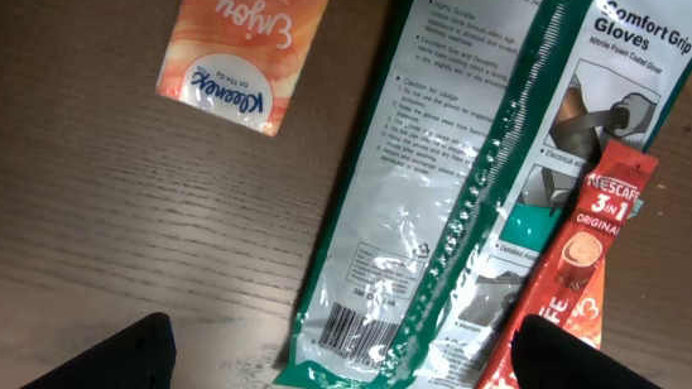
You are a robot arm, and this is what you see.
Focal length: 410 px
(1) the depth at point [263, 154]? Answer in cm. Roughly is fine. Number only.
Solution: 20
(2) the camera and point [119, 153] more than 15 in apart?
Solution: No.
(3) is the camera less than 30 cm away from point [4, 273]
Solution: Yes.
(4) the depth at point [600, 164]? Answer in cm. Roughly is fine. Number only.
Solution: 19
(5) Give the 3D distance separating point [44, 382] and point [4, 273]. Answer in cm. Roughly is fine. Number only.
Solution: 18
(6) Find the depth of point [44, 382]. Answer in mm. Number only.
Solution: 63
